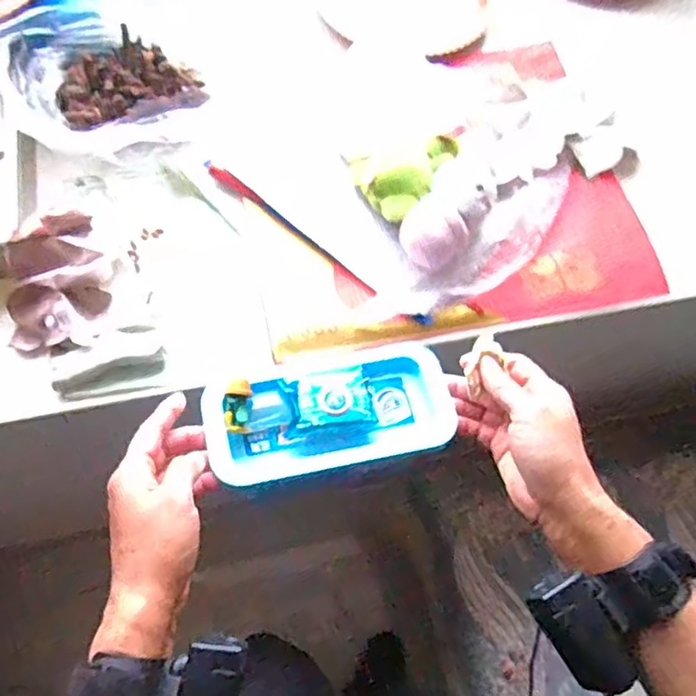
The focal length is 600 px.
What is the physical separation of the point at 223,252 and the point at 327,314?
0.455 ft

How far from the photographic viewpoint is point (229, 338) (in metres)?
0.615

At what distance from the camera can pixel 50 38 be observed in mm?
666

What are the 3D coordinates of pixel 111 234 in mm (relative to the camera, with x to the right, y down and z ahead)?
(-258, -124, 643)

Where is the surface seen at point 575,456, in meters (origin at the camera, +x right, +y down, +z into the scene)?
(0.143, 0.068, 0.391)

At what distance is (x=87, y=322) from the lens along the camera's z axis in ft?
1.909

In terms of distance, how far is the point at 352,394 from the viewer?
44.0cm

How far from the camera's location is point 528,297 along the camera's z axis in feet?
2.198

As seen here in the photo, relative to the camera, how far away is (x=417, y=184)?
61.6 cm

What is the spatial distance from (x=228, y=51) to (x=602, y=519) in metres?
0.666

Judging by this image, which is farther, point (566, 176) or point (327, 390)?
point (566, 176)

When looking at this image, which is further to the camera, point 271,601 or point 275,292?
point 271,601

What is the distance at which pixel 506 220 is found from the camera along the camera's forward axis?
662 millimetres

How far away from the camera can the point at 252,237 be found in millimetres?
663

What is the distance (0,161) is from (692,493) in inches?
44.87

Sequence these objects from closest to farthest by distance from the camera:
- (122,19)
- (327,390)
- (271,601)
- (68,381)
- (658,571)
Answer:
1. (658,571)
2. (327,390)
3. (68,381)
4. (122,19)
5. (271,601)

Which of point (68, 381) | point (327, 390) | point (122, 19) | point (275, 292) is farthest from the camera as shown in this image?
point (122, 19)

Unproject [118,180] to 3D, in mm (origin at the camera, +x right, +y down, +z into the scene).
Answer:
(-264, -192, 679)

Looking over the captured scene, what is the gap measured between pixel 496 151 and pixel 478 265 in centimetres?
14.4

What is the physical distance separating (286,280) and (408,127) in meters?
0.226

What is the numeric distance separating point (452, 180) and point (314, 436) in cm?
32.6

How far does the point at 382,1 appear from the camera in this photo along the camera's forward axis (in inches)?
32.28

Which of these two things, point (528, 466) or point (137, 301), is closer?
point (528, 466)
